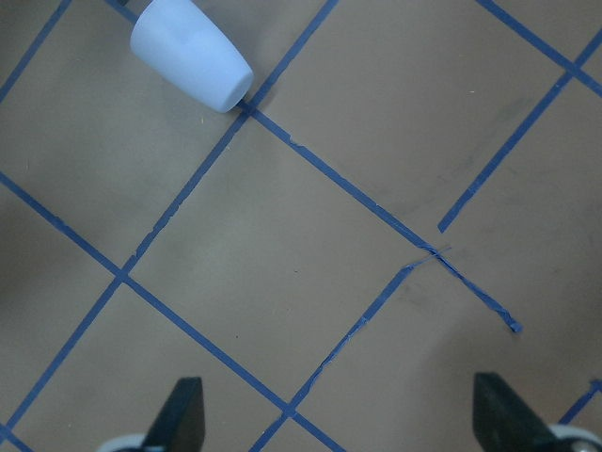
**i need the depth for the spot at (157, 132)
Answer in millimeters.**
The camera is 489 millimeters from the spot at (157, 132).

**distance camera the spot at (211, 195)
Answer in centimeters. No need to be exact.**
49 centimeters, roughly.

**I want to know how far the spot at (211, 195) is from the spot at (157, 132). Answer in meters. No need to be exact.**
approx 0.09 meters

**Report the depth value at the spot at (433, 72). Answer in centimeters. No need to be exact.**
Roughly 46 centimeters from the viewpoint.

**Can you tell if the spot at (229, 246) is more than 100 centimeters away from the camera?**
No.

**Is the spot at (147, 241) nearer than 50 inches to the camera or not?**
Yes.

